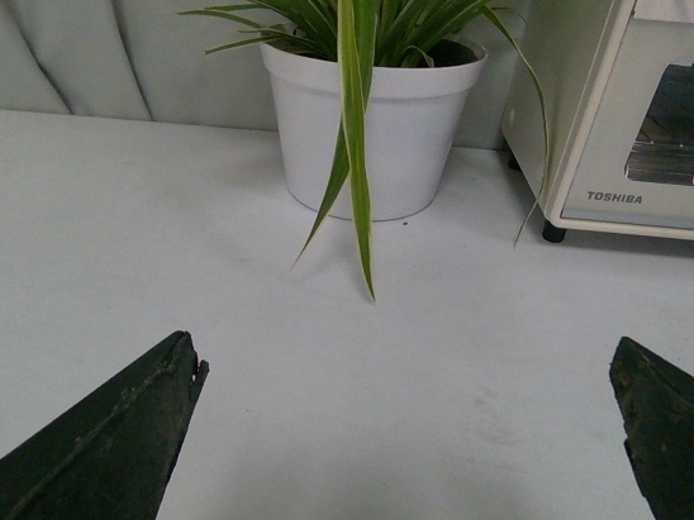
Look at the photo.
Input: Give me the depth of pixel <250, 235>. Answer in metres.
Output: 0.391 meters
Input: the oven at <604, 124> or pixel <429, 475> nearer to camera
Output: pixel <429, 475>
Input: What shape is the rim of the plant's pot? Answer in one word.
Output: Round
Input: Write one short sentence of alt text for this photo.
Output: A potted plant with long green leaves sits on a white surface beside a Toshiba appliance.
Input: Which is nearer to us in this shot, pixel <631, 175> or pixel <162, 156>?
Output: pixel <631, 175>
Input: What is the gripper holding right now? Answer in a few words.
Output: Nothing, it's empty.
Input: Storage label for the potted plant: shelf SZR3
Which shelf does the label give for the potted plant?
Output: The label gives shelf SZR3 for the potted plant.
